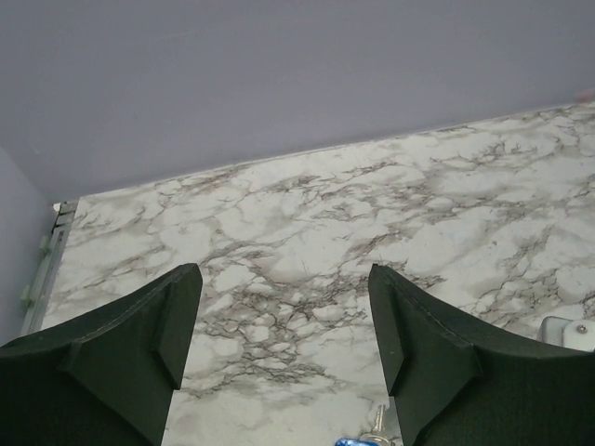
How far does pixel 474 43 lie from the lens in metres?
0.622

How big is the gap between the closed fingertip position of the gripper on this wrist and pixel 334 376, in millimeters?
311

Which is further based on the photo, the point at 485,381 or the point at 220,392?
the point at 220,392

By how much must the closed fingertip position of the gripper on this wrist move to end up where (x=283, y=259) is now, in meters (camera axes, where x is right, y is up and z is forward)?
(-0.019, -0.028, 0.386)

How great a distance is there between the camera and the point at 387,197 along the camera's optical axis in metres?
0.605

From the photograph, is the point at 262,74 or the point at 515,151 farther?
the point at 515,151

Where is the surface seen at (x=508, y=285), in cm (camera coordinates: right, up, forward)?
(27.4, -7.7, 47.8)

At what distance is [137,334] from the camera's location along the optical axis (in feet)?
0.308

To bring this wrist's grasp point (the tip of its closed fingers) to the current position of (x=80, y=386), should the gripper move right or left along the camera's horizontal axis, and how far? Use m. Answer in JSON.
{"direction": "left", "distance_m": 0.036}

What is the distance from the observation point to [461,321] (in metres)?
0.090

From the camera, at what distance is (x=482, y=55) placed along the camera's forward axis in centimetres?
64.1

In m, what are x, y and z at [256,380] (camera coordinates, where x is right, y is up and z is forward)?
(-0.052, -0.177, 0.421)

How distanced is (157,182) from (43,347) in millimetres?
654

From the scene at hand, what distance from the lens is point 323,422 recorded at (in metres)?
0.386

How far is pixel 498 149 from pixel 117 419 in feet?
2.416

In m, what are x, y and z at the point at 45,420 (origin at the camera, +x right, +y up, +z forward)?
(-0.045, -0.034, 0.063)

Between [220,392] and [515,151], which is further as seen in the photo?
[515,151]

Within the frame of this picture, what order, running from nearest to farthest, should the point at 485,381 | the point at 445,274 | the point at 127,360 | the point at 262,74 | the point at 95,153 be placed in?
the point at 485,381, the point at 127,360, the point at 445,274, the point at 262,74, the point at 95,153

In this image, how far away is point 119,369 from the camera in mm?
85

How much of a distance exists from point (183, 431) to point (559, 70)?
87.4 cm

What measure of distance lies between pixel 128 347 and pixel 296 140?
0.638 m

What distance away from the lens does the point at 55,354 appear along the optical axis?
6.3 centimetres

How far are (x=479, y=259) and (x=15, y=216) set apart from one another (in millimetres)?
711

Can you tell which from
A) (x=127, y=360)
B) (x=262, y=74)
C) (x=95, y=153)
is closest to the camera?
(x=127, y=360)

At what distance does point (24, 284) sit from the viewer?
55.7 cm

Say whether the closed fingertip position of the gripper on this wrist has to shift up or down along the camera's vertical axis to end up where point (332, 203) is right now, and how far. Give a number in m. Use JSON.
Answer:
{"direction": "up", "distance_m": 0.058}

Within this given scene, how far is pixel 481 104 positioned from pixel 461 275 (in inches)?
16.03
